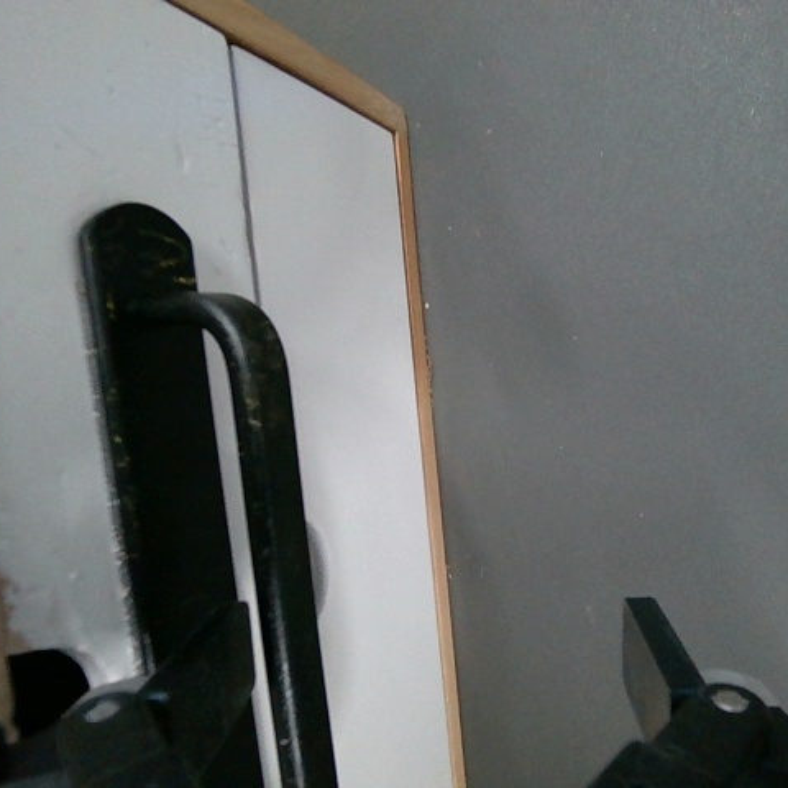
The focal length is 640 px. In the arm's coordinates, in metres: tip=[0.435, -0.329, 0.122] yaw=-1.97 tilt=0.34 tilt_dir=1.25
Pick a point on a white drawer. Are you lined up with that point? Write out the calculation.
White drawer: pixel (319, 378)
Where the gripper would land: (553, 505)
Offset right in the picture ≈ -0.058 m
Offset up in the picture ≈ 0.065 m
Picture right, in the arm's axes = (cos(yaw), sin(yaw)) = (cos(-1.97), sin(-1.97)) = (-0.389, -0.921)
Picture up, in the arm's axes = (-sin(yaw), cos(yaw)) = (0.921, -0.389)
Move = offset right × picture right + offset up × picture up = -0.058 × (-0.389, -0.921) + 0.065 × (0.921, -0.389) = (0.082, 0.028) m
Goal = tip + move = (0.435, -0.329) + (0.082, 0.028) = (0.517, -0.301) m
Distance to move = √(0.082² + 0.028²) = 0.087 m
Lined up (within 0.02 m)? 0.087 ≥ 0.02, so no
